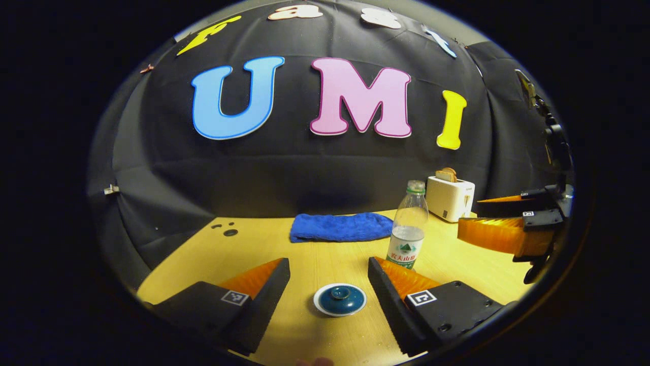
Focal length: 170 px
the point at (421, 111) vs the point at (439, 245), which is further away
Answer:
the point at (421, 111)
How much distance separates the camera from the point at (378, 99)?
Answer:
about 429 mm
Which one is closer up, the point at (391, 241) or the point at (303, 269)?
Answer:
the point at (391, 241)
how far away is the point at (304, 134) from the camera in this shot
Answer:
about 453 mm
Find the depth of the point at (392, 131).
Answer:
about 477 mm
how far between the point at (304, 134) and the point at (421, 111)
Answer:
about 420 mm
What's the straight distance from the point at (391, 241) over to the point at (303, 269)?
Answer:
about 205 mm
